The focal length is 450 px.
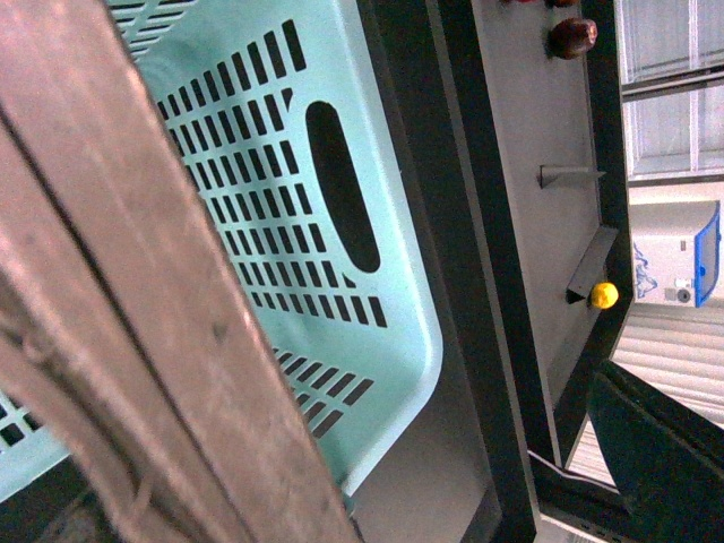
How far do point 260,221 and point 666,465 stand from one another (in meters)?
0.293

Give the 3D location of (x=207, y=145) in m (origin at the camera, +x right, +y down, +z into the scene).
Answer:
(-0.111, -0.094, 0.323)

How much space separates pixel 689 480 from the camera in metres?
0.072

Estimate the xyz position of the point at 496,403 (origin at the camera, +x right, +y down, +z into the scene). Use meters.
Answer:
(0.218, 0.205, 0.729)

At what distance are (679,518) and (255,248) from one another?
31.1 cm

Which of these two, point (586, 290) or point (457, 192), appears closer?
point (457, 192)

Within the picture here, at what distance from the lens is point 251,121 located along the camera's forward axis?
0.950 feet

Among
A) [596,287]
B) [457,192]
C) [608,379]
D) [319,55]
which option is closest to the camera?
[608,379]

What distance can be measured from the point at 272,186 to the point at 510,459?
68.4 cm

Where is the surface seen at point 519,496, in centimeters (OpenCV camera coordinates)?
(28.6, 39.6, 81.0)

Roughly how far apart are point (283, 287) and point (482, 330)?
406 mm

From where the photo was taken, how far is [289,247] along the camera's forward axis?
1.070 ft

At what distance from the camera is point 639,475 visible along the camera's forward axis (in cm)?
8.2

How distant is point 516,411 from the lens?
0.736 metres

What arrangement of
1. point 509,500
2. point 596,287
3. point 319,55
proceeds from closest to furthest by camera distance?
point 319,55, point 509,500, point 596,287

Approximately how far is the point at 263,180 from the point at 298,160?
3.9 centimetres

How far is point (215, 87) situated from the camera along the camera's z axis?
0.293 m

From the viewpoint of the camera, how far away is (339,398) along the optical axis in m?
0.307

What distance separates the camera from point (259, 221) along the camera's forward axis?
1.087 ft

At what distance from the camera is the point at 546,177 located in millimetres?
949

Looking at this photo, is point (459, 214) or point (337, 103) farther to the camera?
point (459, 214)

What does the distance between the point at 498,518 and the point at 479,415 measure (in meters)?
0.248

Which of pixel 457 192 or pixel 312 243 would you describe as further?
pixel 457 192
